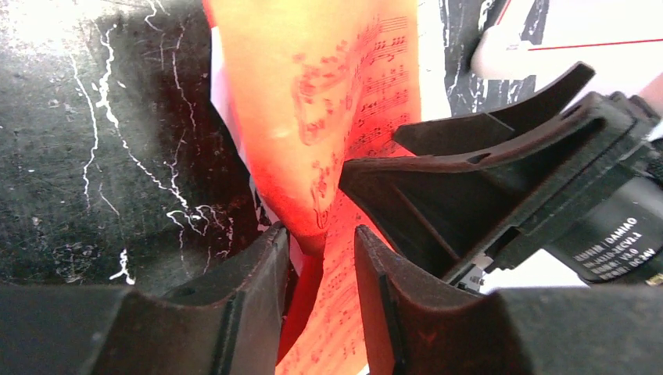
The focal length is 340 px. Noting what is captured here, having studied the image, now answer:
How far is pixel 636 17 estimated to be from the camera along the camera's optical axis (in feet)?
1.486

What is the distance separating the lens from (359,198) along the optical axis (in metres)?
0.178

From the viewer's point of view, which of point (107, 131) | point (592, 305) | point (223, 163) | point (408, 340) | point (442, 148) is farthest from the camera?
point (442, 148)

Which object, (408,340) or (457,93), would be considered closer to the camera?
(408,340)

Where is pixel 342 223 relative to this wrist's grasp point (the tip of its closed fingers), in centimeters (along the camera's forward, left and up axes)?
(7.8, -1.4, -0.4)

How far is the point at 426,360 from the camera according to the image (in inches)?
2.15

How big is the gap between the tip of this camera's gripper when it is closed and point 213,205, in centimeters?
5.3

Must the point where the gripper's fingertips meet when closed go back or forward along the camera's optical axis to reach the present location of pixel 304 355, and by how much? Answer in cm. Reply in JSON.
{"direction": "forward", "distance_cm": 7.6}

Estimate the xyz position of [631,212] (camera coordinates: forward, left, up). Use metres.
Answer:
(0.138, -0.127, -0.009)

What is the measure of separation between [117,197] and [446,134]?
198mm

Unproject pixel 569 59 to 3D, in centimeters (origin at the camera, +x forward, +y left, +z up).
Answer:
(27.5, -20.1, 10.8)

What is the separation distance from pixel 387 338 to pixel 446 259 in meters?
0.093

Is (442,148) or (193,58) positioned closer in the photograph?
(193,58)

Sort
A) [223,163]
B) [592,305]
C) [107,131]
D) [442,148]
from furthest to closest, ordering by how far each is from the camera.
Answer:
[442,148], [223,163], [107,131], [592,305]

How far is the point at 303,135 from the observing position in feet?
0.414

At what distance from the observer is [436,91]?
28.9 centimetres

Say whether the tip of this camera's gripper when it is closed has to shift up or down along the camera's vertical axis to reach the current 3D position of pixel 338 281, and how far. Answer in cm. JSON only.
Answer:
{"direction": "down", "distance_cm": 4.6}

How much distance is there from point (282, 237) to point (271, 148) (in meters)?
0.034

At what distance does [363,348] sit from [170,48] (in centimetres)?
25.8

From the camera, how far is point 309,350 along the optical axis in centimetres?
22.8

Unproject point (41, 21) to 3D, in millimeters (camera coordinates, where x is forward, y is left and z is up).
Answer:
(103, 87, 52)

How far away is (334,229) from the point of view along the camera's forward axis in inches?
8.75

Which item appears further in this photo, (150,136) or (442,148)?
(442,148)

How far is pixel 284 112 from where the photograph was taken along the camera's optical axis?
120 millimetres

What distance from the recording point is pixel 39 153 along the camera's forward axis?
10.9 cm

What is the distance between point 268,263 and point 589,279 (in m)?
0.156

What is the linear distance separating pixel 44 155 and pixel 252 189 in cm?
8.5
